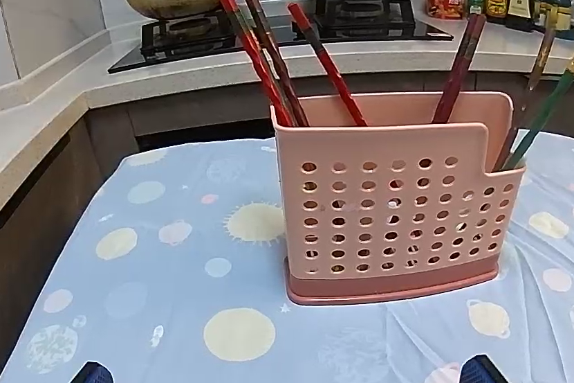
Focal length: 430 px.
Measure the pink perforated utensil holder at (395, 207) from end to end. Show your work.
Actual span ≈ 16.0 cm
Edge pixels: (395, 93), (411, 298)
Span in pixels = √((411 − 395)² + (298 − 93)²) = 206 px
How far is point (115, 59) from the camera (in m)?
0.944
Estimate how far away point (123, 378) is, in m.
0.285
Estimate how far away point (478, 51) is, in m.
0.745
